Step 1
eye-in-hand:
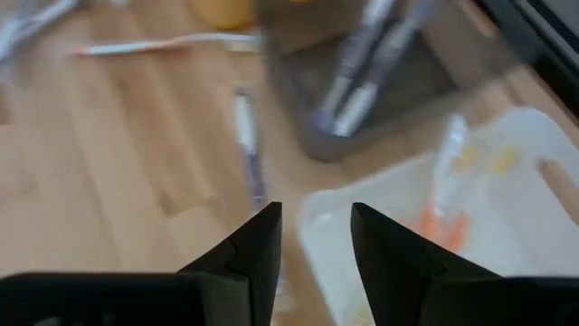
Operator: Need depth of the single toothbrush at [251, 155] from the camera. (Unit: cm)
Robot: 26 cm
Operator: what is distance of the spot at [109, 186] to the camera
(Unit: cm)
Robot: 25 cm
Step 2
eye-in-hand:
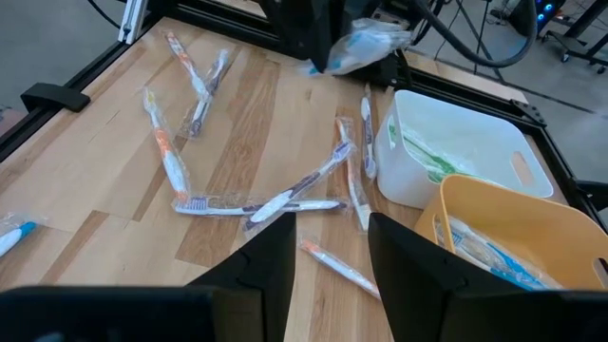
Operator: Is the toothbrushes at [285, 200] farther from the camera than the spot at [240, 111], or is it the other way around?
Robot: the spot at [240, 111]
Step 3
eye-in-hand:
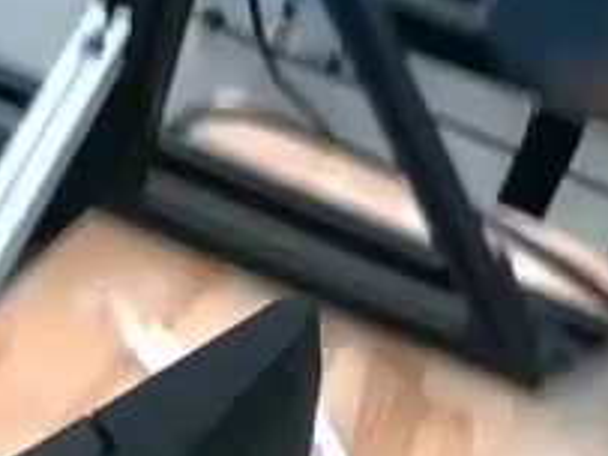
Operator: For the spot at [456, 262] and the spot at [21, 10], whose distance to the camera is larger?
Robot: the spot at [21, 10]
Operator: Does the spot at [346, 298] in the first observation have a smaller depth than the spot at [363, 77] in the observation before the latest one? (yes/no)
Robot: yes
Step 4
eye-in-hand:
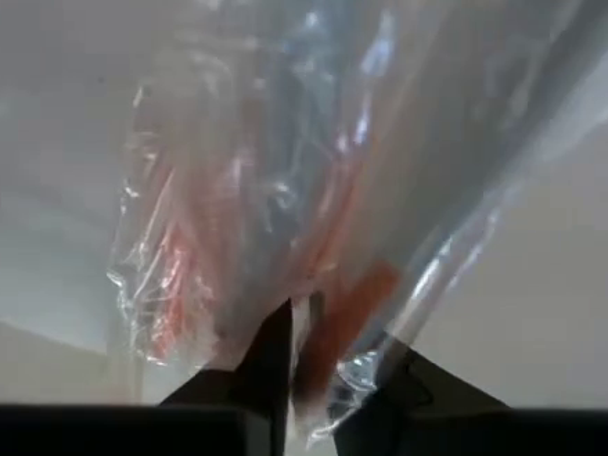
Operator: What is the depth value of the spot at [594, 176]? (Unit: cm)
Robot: 15 cm
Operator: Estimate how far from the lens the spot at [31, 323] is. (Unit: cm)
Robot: 14 cm
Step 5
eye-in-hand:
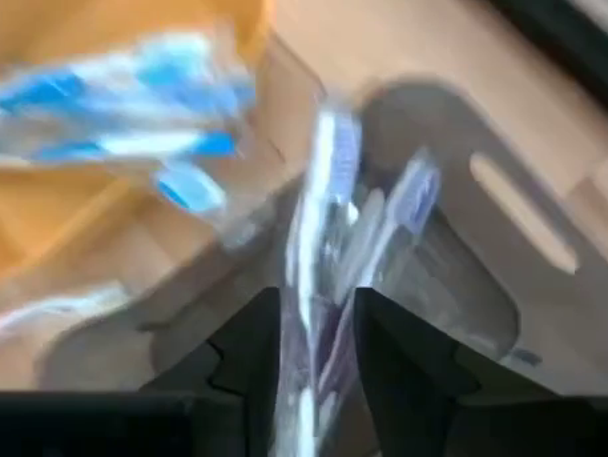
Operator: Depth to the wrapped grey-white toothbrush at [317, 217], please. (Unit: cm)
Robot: 17 cm
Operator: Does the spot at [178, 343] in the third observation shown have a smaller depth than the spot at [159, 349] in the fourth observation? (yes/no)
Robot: no
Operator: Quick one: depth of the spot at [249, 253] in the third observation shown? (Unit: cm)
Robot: 51 cm
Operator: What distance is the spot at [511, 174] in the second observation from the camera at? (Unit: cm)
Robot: 42 cm
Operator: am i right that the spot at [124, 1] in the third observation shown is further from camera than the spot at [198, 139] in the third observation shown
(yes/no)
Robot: no
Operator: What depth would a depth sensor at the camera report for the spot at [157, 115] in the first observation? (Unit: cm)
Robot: 27 cm
